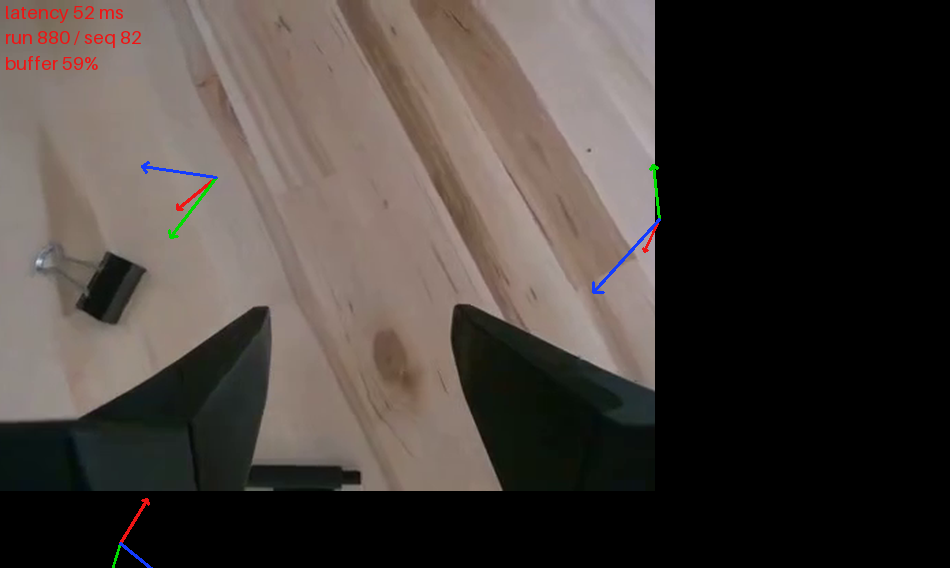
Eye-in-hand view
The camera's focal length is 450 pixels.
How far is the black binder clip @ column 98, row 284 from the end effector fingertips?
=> 167 millimetres
